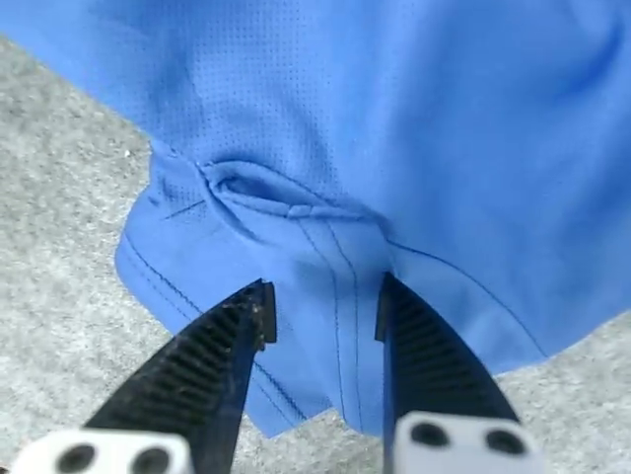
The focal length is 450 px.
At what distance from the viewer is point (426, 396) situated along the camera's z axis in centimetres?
8.6

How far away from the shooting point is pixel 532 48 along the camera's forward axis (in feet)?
0.363

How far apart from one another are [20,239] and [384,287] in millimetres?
126

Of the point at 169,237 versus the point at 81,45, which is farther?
the point at 169,237

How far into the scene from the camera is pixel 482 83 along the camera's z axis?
0.114m

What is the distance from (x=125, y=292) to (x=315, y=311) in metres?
0.073

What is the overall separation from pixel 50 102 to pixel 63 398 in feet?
0.444

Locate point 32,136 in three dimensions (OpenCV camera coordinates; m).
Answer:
(-0.085, -0.029, 0.137)

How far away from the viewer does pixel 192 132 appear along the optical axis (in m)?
0.121

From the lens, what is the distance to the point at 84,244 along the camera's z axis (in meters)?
0.156

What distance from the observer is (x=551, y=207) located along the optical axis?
126 mm

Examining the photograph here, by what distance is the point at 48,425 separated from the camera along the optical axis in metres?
0.210

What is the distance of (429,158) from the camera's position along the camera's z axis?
12.1 centimetres

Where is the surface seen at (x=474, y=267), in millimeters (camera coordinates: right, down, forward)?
(51, 11, 138)

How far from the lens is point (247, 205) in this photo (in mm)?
130

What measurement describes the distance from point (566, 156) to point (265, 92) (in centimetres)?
8.1

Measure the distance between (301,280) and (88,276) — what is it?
0.081 m

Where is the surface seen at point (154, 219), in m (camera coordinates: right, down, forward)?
(-0.048, -0.004, 0.139)

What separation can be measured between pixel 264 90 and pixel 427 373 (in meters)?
0.078

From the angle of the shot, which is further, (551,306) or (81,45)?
(551,306)
